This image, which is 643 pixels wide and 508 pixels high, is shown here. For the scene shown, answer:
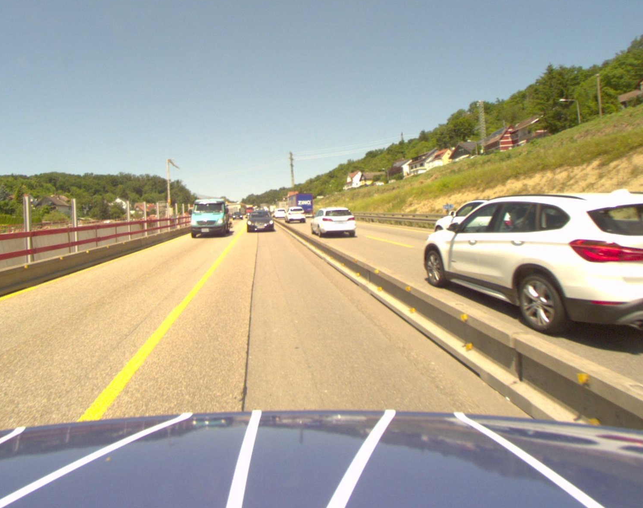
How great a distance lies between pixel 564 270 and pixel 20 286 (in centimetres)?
922

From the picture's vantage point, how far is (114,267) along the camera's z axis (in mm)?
11512

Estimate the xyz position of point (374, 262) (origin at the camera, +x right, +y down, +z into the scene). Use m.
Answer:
(1.39, 0.21, 11.84)

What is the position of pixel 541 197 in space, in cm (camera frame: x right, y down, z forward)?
(1178, -327, 2396)

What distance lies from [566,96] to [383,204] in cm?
4630

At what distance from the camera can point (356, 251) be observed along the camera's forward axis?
48.7 ft

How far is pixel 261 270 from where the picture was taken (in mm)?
10501

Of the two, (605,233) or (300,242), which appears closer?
(605,233)

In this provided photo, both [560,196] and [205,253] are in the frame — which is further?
[560,196]

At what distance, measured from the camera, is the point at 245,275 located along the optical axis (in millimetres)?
9726

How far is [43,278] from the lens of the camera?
27.6ft

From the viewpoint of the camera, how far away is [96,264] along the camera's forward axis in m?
11.2

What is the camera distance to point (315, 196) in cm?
6031

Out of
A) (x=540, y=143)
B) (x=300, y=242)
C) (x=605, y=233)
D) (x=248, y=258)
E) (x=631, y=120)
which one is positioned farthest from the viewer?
(x=540, y=143)

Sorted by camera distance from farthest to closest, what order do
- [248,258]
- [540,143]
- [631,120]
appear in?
[540,143], [631,120], [248,258]

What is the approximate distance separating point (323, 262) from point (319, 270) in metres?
0.90

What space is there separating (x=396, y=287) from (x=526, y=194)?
74.4ft

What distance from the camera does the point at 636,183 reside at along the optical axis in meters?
19.1

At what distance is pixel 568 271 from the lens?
449cm

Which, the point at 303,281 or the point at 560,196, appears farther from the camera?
the point at 560,196

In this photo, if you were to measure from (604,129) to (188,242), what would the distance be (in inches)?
1780

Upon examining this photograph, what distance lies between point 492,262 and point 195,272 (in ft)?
23.9

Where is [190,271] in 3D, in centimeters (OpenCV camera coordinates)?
(-363, 49, 1039)
